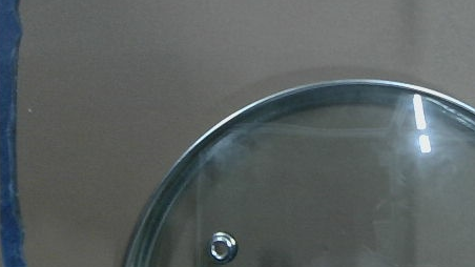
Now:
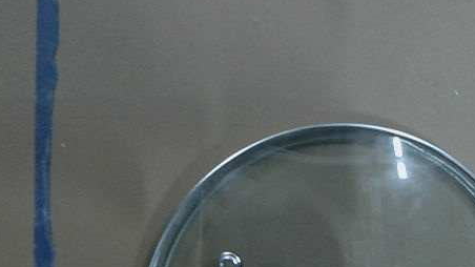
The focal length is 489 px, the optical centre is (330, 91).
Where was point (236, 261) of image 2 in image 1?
[231, 243]
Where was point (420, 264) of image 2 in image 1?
[451, 246]
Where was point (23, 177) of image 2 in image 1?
out of view
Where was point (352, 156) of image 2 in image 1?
[368, 118]
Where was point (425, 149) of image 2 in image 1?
[455, 109]
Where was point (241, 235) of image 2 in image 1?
[236, 213]
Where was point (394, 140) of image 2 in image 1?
[418, 99]
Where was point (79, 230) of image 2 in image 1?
[51, 208]
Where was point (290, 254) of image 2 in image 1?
[297, 235]
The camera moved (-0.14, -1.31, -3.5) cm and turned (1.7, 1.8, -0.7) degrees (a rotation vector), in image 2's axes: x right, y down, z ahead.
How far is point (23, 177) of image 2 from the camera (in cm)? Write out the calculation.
Same point in image 1: out of view, so can't triangulate
Depth by eye ≈ 21.6 cm
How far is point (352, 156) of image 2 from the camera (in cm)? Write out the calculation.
Same point in image 1: (368, 118)
Lens distortion: small
Without the rotation = (368, 118) rotated by (-1.7, -1.8, 0.7) degrees = (352, 133)
Disparity in y = 133 - 156 = -23 px
Pixels from centre = 133 - 91 = 42 px
Depth = (focal length * move down - pixels from centre * move ahead) / disparity = (489 * (-1.31) - 42 * (-3.5)) / (-23) = (-640.59 - (-147)) / (-23) = -493.59 / (-23) = 21.5 cm
